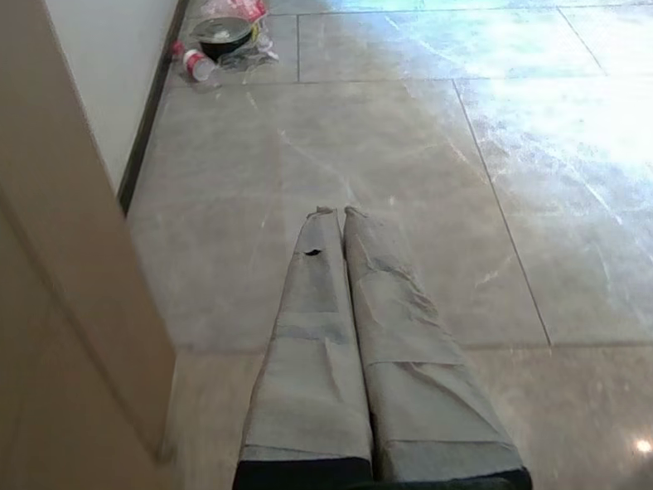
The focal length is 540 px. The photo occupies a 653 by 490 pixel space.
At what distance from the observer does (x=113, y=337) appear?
0.522 m

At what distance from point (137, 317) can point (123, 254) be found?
0.270ft

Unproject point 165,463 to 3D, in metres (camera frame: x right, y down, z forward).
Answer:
(-0.231, 0.311, 0.752)

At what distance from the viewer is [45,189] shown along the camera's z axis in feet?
1.282

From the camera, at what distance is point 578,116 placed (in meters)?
1.359

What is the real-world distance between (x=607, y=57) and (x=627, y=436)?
1.152 m

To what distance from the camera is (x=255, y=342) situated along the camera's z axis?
89.7 centimetres

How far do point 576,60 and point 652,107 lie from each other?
0.838ft

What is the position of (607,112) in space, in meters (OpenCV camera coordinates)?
(0.688, -0.325, 1.372)

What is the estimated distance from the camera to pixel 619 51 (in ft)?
5.183

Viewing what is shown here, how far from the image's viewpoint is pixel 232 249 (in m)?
1.037

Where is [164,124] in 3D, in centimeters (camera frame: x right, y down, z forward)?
(-40.1, -29.6, 131.7)

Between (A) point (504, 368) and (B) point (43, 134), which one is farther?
(A) point (504, 368)

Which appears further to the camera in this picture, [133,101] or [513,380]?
[133,101]

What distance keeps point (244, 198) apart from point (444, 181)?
1.414 feet

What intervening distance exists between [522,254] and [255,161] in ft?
1.958

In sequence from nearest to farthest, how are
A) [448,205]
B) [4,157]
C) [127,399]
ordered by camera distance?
1. [4,157]
2. [127,399]
3. [448,205]

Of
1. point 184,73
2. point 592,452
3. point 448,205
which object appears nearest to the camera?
point 592,452

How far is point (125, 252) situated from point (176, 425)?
1.028 ft

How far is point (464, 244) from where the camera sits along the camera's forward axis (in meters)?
1.059

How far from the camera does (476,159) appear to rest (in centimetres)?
123.8

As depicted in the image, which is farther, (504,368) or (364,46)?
(364,46)

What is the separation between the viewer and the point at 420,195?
115.2 centimetres
